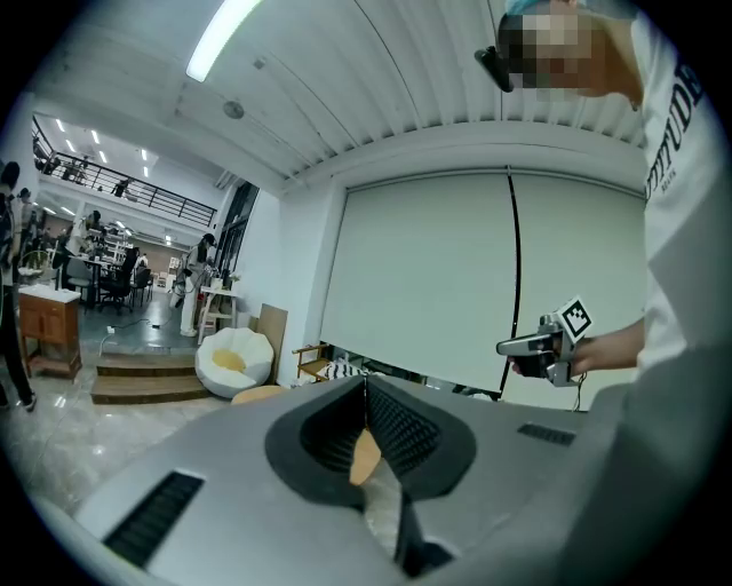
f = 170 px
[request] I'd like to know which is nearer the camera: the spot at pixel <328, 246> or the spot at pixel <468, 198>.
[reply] Pretty sure it's the spot at pixel <468, 198>.
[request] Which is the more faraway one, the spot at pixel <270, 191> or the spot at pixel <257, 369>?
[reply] My answer is the spot at pixel <270, 191>.
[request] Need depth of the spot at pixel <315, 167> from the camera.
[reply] Around 1.92 m.
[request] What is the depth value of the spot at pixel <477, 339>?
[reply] Estimated at 1.12 m.
